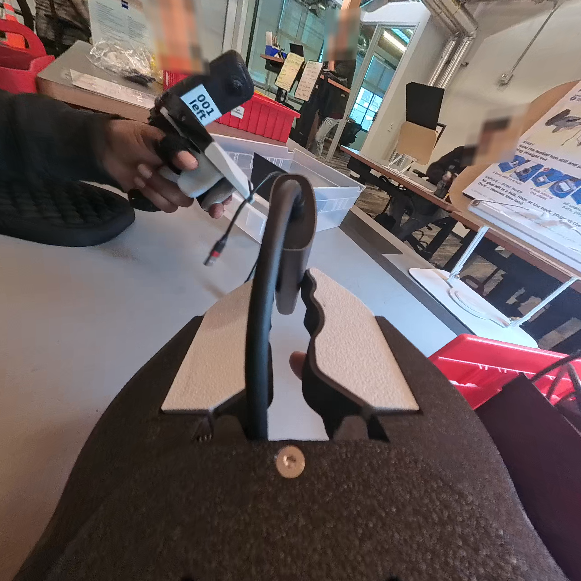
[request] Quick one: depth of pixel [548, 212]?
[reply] Around 0.364 m.
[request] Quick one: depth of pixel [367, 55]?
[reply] Around 4.639 m.
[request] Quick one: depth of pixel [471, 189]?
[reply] Around 0.438 m.
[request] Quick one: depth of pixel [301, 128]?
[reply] Around 3.274 m.
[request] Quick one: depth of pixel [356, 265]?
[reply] Around 0.460 m.
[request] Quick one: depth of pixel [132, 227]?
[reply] Around 0.323 m.
